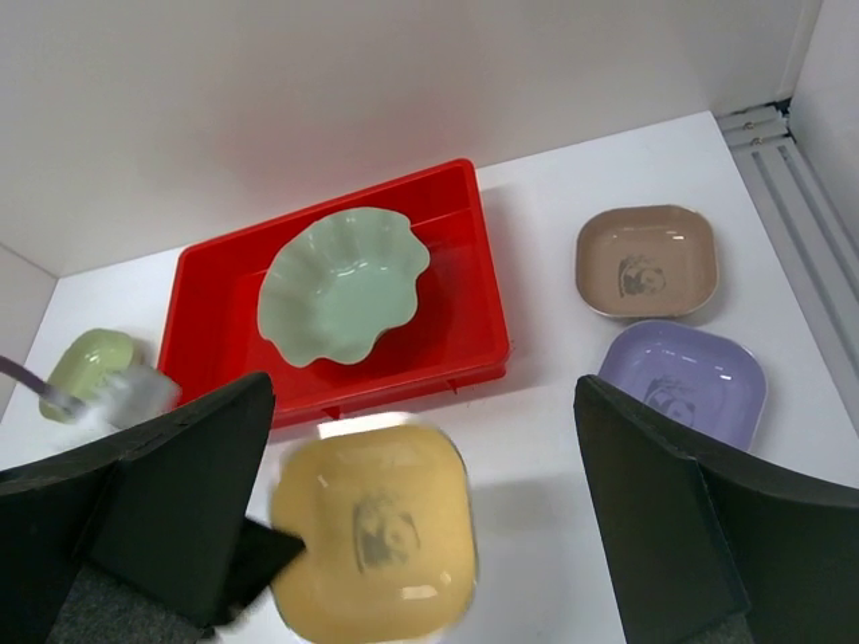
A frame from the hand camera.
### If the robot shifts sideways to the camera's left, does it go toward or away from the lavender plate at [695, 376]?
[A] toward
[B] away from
B

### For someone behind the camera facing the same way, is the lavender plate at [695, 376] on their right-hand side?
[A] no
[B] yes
B

